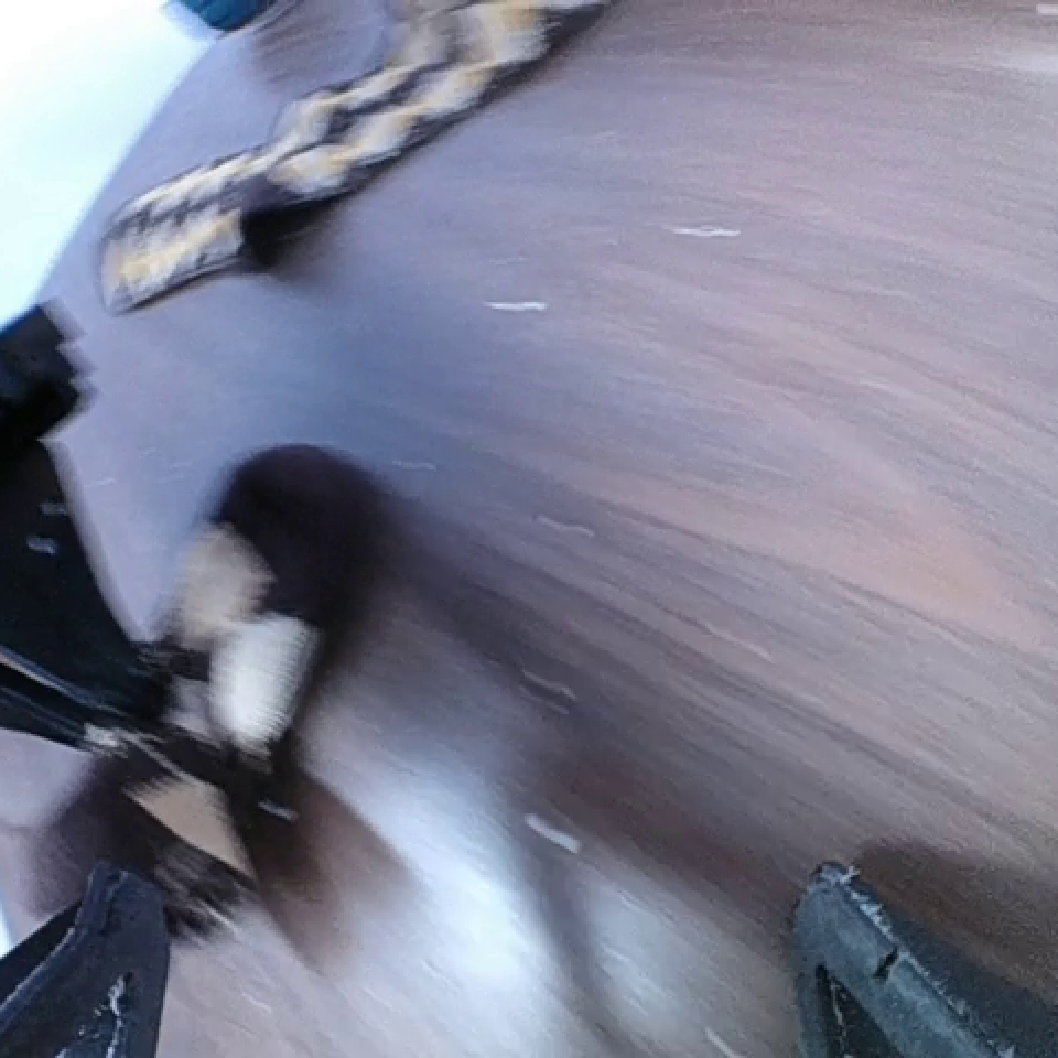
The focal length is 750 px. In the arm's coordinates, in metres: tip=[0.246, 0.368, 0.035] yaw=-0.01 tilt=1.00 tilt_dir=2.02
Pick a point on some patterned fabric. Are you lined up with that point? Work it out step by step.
Patterned fabric: at (457, 54)
Spot straight below the gripper: (578, 907)
Offset right in the picture: about -0.012 m
Offset up in the picture: about 0.244 m
Picture right, in the arm's axes = (cos(yaw), sin(yaw)) = (cos(-0.01), sin(-0.01)) = (1.000, -0.010)
Picture up, in the arm's axes = (-sin(yaw), cos(yaw)) = (0.010, 1.000)
Move = offset right * picture right + offset up * picture up = -0.012 * (1.000, -0.010) + 0.244 * (0.010, 1.000) = (-0.010, 0.244) m
New position = tip + move = (0.246, 0.368) + (-0.010, 0.244) = (0.236, 0.612) m
Distance to move = sqrt((-0.010)^2 + 0.244^2) = 0.244 m
Lined up (within 0.02 m)? 0.244 >= 0.02, so no
